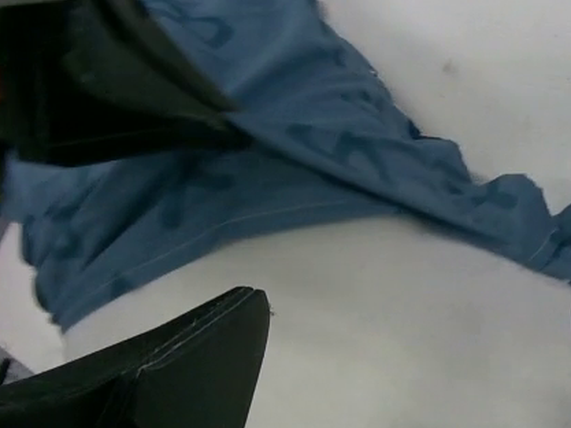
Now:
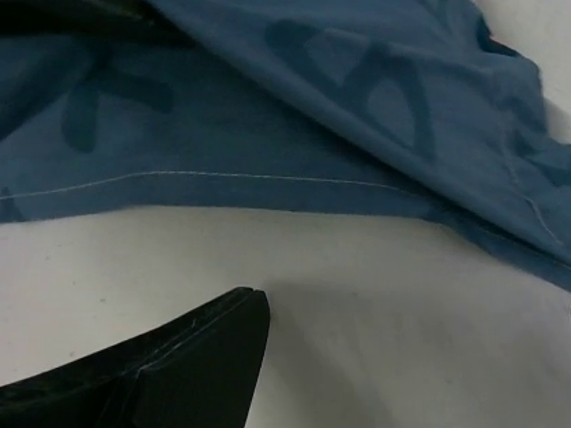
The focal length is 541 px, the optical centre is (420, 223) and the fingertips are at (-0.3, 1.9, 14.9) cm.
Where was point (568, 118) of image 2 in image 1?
[486, 176]
